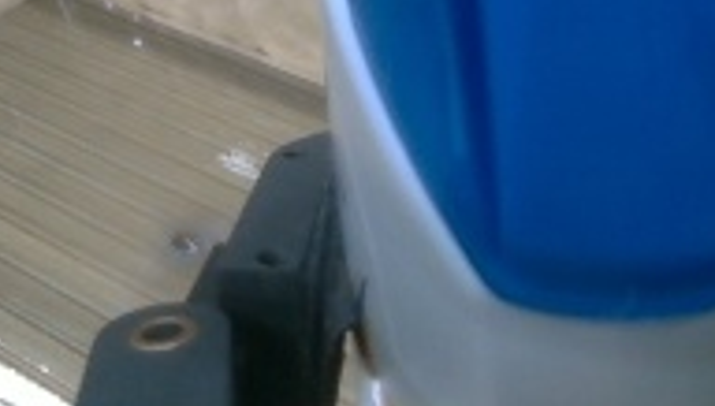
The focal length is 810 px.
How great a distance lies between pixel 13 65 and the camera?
10.74 inches

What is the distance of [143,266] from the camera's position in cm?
21.9

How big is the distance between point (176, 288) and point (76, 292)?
0.084 ft

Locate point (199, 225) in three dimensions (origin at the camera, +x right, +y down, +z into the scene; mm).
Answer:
(-43, 6, 227)

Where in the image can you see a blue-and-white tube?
[597,68]

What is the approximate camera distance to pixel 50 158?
0.245 meters

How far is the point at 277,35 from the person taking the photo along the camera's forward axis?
0.850 ft

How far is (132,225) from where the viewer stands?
228mm

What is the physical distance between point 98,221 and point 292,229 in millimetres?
162

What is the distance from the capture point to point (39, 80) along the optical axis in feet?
0.877

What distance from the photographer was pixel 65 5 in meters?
0.293

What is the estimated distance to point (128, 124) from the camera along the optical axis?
25.4cm

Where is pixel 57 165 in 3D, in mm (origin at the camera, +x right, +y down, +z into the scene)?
(-87, -11, 243)
